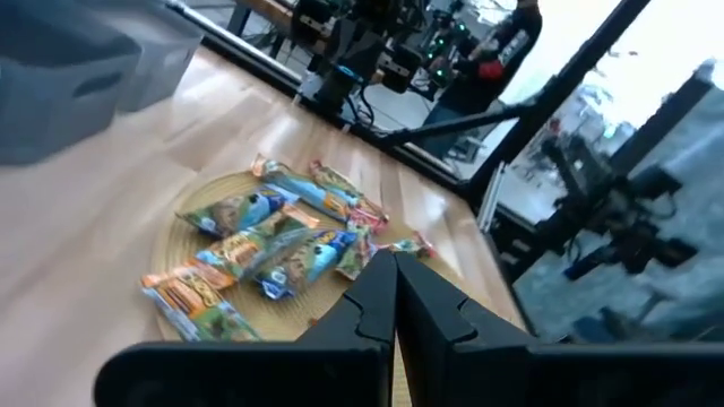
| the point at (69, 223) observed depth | 0.26 m |
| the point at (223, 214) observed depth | 0.32 m |
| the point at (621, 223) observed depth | 0.76 m |
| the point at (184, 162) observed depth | 0.38 m |
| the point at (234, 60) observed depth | 0.69 m |
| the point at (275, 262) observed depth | 0.31 m |
